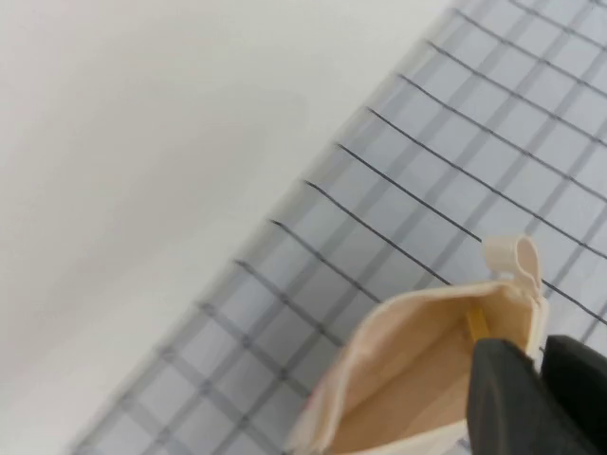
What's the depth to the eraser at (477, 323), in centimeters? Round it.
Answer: 41 cm.
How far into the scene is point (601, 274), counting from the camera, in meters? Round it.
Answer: 0.49 m.
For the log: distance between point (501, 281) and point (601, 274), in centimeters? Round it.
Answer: 18 cm.
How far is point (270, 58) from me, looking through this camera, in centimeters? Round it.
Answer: 40 cm.
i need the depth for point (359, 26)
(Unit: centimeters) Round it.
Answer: 47 cm.
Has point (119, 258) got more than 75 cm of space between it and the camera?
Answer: No.
